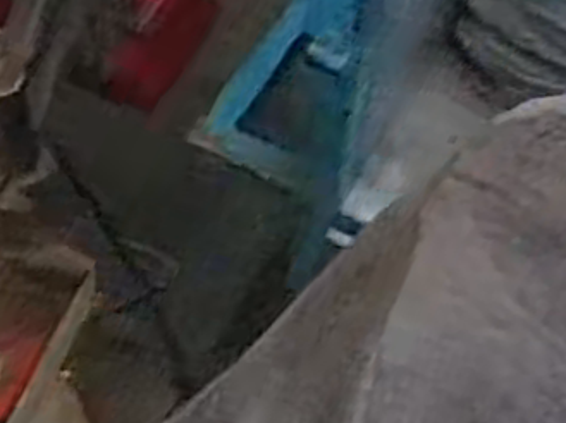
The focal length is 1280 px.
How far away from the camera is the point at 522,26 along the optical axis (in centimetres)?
100.2

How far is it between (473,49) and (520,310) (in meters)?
0.793

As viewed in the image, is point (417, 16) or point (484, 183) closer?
point (484, 183)

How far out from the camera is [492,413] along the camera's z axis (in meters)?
0.245

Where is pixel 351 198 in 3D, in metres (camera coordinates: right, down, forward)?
(0.054, -0.010, 1.019)

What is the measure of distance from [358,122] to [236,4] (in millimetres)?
213

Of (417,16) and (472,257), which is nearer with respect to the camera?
(472,257)

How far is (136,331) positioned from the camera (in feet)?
4.929

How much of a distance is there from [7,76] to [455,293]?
53.3 cm

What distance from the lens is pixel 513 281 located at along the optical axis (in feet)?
0.819

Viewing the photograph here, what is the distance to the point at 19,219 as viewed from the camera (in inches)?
32.22

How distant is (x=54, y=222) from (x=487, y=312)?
62.3 cm

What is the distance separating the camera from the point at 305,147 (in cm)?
106.2

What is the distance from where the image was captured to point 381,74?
101.3 cm

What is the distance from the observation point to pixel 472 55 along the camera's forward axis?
1022 mm

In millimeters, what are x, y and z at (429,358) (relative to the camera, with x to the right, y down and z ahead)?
(29, 30, 258)

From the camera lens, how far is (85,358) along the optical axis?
1.515m

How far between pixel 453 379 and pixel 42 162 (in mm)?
605

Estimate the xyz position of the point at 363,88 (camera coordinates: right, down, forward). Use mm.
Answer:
(64, -98, 1023)

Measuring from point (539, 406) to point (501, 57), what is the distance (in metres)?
0.805

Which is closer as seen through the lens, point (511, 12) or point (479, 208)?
point (479, 208)
